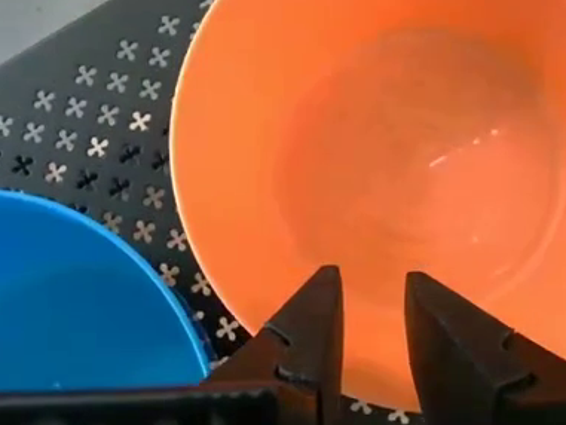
Guess how far the orange mini bowl at pixel <450, 158> is from the lens.
It's about 0.140 metres away.
Guess how far pixel <222, 228> is from the lens.
It's about 0.124 metres away.
Guess how far pixel <425, 46> is from the lens.
It's about 0.139 metres away.
Guess how far pixel <323, 185> is from the lens.
It's about 0.143 metres away.
Guess how far pixel <363, 144> is from the lens.
It's about 0.143 metres away.
